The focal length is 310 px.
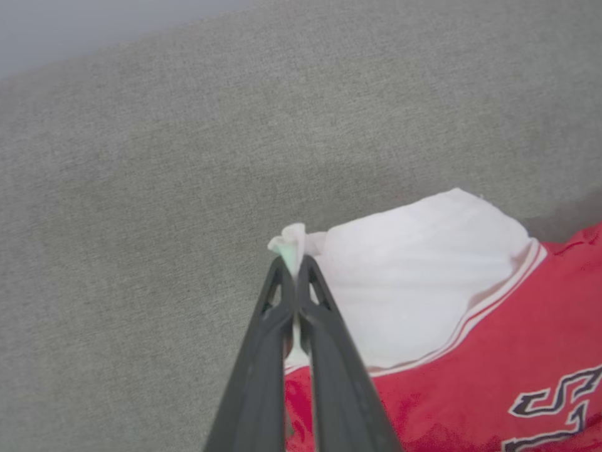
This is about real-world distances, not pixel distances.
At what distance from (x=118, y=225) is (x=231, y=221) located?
7.8 cm

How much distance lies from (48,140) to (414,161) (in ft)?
0.88

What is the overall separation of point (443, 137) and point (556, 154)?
0.10m

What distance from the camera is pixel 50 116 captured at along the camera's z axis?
0.21m

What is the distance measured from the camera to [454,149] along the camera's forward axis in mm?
235

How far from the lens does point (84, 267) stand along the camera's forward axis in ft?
0.68

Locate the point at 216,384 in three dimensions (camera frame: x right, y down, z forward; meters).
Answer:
(-0.057, 0.106, 0.206)

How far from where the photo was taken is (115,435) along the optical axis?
0.20m

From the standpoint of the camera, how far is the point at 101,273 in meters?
0.21

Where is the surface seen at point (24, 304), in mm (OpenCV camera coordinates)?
(-189, 54, 203)

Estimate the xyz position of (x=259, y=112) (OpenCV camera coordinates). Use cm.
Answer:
(-3.1, -8.4, 22.3)

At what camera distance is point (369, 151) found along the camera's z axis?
0.23m

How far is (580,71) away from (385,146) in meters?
0.18

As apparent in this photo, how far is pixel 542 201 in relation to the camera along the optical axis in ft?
0.78

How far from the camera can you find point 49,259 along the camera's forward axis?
20.5cm

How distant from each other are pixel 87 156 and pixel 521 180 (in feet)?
1.07

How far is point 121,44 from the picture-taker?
0.22 metres

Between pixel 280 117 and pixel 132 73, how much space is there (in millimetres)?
115
